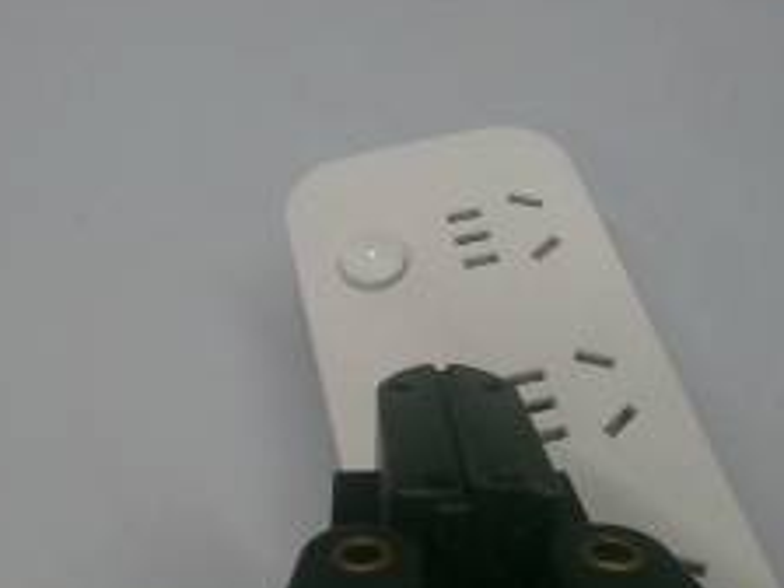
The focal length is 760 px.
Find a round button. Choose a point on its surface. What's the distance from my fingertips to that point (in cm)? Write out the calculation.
Where the fingertips would meet: pixel (419, 425), depth ≈ 11.2 cm
Round button: pixel (372, 250), depth ≈ 16.2 cm
Forward = object depth - fingertip depth = 16.2 - 11.2 = 5.0 cm
Right of the fingertips ≈ -0.6 cm
Down from the fingertips ≈ -3.4 cm
Total distance = sqrt(forward^2 + right^2 + down^2) = sqrt(5.0^2 + (-0.6)^2 + (-3.4)^2) = 6.1 cm
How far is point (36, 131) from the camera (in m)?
0.234
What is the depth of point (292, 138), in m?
0.226
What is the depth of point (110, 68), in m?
0.245
